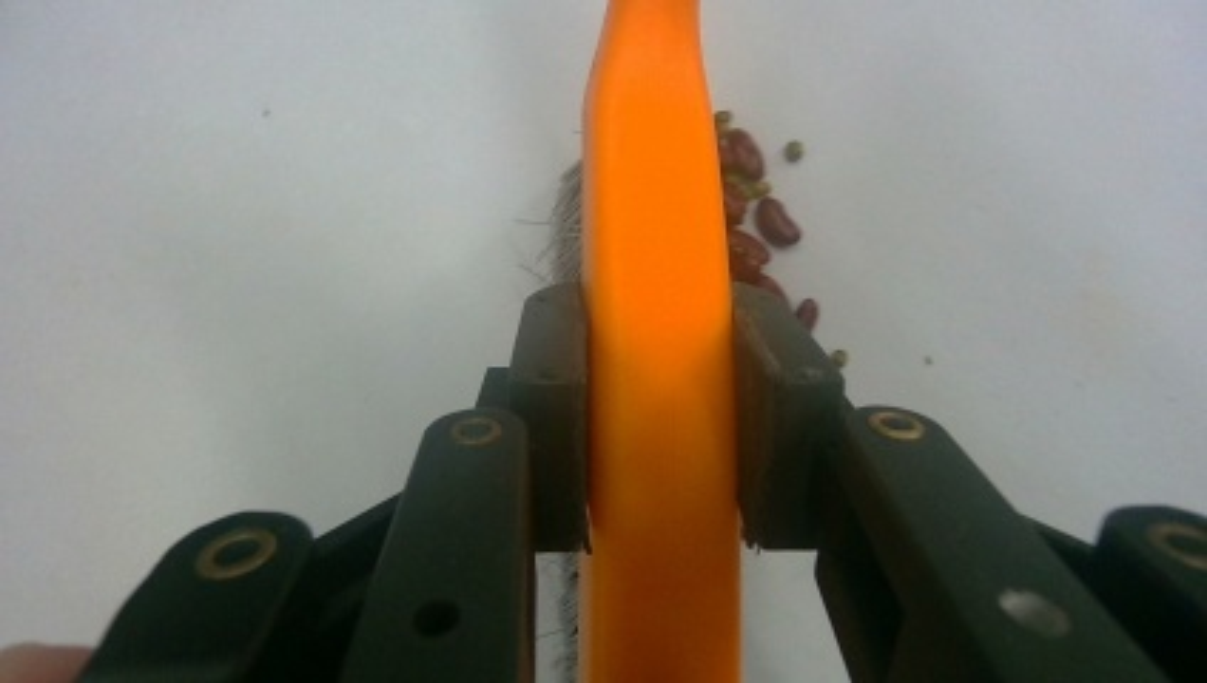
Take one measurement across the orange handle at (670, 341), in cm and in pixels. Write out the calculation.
Actual size ~ 2.0 cm
Edges: (590, 341), (730, 341)
Size in pixels = 730 - 590 = 140 px
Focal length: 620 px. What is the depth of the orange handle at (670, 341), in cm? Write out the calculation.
Depth = focal length * actual size / size in pixels = 620 * 2.0 / 140 = 8.9 cm
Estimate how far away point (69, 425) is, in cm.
16.2
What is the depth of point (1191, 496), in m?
0.148
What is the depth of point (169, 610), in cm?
5.2
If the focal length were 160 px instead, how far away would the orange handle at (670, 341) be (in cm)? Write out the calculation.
Depth = focal length * actual size / size in pixels = 160 * 2.0 / 140 = 2.3 cm
